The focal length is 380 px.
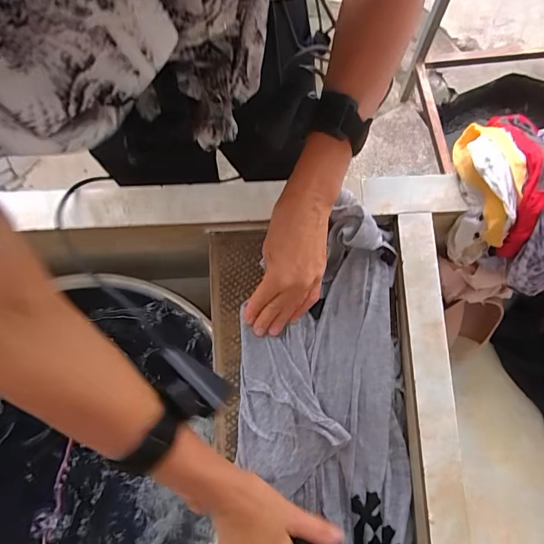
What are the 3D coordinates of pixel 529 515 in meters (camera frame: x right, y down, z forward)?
(0.379, 0.358, 0.488)

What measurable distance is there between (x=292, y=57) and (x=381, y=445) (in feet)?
1.472

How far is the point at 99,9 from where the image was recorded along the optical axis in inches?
7.66

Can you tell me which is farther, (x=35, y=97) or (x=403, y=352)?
(x=403, y=352)

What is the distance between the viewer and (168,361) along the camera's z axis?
323 millimetres

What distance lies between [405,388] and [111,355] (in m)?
0.283

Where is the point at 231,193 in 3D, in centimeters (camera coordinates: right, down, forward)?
(-3.9, -8.3, 43.3)

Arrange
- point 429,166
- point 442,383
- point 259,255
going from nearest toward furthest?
1. point 442,383
2. point 259,255
3. point 429,166

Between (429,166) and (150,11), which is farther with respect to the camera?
(429,166)

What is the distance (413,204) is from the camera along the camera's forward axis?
1.332 feet

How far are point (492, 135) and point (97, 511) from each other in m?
0.625

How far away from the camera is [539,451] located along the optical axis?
1.691ft

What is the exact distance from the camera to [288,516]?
336 millimetres

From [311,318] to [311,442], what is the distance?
13.4 cm

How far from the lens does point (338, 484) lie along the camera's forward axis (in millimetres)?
393

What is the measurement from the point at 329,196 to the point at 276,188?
0.277ft

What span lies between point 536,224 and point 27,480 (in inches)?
25.08

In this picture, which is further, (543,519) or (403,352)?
(543,519)

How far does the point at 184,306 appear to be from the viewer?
494 millimetres

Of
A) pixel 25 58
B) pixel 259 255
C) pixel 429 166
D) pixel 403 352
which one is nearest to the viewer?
pixel 25 58

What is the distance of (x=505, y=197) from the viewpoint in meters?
0.370

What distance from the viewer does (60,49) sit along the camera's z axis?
0.202m

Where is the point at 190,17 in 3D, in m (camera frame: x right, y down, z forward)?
(-0.046, -0.152, 0.251)
